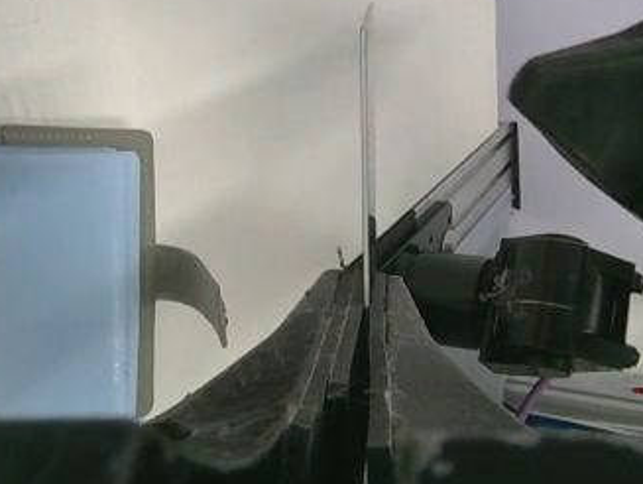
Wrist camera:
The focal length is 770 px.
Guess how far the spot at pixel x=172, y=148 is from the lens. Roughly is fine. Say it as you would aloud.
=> three hundred ten millimetres
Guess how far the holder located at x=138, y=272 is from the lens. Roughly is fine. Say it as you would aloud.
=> two hundred seventy-six millimetres
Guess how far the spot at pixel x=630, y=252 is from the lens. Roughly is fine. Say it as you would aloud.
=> seven hundred fifty-nine millimetres
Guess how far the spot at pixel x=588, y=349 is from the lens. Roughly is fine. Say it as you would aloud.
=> four hundred thirty-one millimetres
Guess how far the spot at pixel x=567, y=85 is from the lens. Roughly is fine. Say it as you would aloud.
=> one hundred ninety-six millimetres
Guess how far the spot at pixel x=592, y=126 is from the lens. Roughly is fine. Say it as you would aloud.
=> two hundred ten millimetres
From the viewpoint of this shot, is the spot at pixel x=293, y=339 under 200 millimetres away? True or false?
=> true
